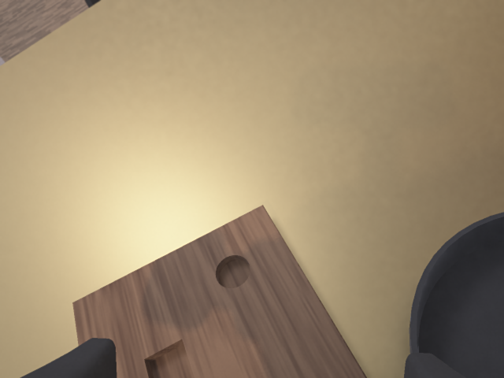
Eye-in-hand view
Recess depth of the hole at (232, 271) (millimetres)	5
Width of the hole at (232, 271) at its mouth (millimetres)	15
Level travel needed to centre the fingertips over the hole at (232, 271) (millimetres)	49
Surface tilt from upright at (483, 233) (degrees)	6
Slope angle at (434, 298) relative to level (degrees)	0
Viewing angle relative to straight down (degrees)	39
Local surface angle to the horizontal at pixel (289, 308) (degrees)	0
